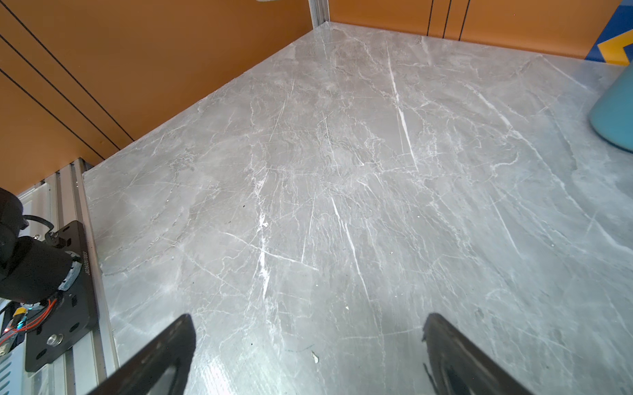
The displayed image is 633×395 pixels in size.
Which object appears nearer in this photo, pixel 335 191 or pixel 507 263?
pixel 507 263

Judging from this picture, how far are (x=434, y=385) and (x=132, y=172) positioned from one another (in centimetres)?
52.7

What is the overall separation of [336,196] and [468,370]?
9.31 inches

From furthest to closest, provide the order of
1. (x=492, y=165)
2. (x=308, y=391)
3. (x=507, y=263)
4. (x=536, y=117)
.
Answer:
(x=536, y=117) > (x=492, y=165) > (x=507, y=263) > (x=308, y=391)

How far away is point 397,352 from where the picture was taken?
19.8 centimetres

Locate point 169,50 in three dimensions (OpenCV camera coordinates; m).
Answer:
(-0.333, -0.310, 0.505)

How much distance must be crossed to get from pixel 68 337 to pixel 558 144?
60.2cm

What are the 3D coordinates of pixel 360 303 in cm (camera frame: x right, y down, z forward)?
(4.2, 9.5, 22.4)

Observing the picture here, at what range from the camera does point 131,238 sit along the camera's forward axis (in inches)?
12.89

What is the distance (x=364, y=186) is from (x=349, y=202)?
30 mm

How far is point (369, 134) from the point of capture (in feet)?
1.171

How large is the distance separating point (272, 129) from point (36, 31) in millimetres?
428

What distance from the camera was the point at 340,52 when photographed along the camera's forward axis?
536 mm

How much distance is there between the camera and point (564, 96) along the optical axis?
0.328m

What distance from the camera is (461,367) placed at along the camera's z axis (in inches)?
2.92

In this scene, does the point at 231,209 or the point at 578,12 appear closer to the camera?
the point at 231,209

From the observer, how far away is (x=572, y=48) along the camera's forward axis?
39.7 centimetres

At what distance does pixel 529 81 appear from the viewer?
35.9cm

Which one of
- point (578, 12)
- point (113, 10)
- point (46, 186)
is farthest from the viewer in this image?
point (46, 186)

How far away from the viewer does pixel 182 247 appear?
11.89 inches

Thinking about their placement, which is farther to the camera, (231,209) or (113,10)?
(113,10)

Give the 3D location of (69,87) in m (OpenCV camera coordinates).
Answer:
(-0.484, -0.201, 0.432)

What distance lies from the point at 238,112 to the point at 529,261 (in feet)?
1.599
